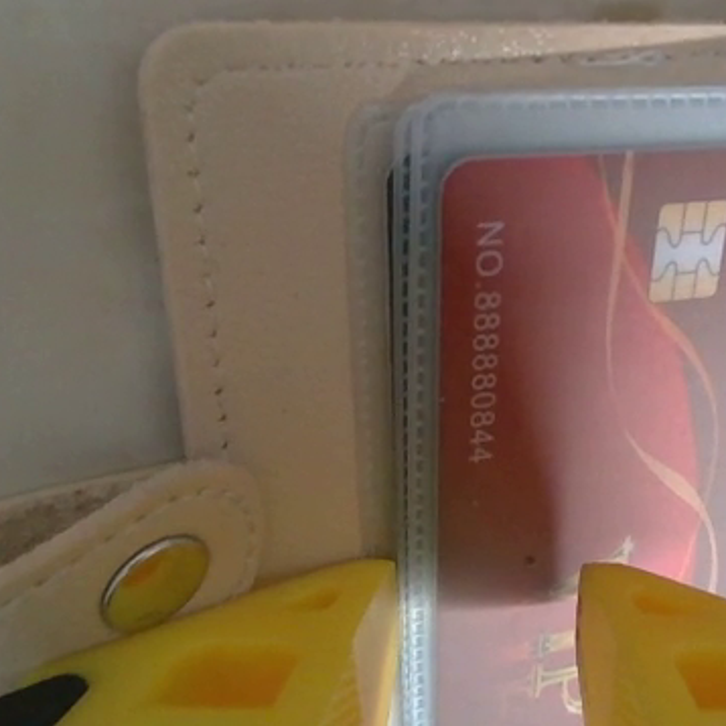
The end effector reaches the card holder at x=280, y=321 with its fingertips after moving 0.020 metres to the left, 0.037 metres up and 0.002 metres back.
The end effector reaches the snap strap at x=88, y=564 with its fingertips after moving 0.036 metres to the left, 0.020 metres up and 0.016 metres back.
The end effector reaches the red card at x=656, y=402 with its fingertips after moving 0.019 metres to the right, 0.022 metres up and 0.008 metres forward.
